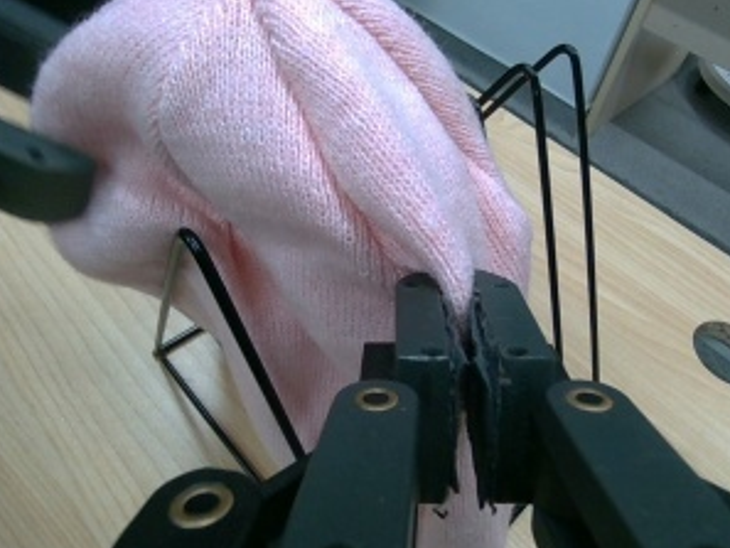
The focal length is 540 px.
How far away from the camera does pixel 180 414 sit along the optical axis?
11.07 inches

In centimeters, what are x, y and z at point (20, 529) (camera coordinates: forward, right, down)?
(24.4, -15.1, 11.3)

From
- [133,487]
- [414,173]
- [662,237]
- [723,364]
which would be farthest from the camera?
[662,237]

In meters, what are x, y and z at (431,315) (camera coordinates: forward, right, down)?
(0.088, 0.011, 0.007)

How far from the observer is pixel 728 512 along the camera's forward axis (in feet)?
0.157

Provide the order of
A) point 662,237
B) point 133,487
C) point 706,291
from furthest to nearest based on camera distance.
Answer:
1. point 662,237
2. point 706,291
3. point 133,487

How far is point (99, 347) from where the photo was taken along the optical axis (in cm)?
30.2

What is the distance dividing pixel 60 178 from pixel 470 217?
8.8 centimetres

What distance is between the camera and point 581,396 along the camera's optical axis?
68mm

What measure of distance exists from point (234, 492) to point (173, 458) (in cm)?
23.4

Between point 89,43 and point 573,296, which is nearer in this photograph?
point 89,43

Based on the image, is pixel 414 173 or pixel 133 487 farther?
pixel 133 487

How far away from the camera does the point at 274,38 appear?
98 mm

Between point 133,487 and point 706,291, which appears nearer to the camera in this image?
point 133,487

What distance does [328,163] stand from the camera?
0.326 ft

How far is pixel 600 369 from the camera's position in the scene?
310 mm

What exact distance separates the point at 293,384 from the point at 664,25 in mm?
1382

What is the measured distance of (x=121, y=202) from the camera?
14.0 cm

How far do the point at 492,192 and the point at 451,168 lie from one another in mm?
26

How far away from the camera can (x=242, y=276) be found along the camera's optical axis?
0.142 meters

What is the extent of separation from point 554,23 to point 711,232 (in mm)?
665

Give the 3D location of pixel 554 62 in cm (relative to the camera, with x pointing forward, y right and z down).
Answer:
(140.5, 51.3, -57.1)

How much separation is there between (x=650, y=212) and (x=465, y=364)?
1.242ft
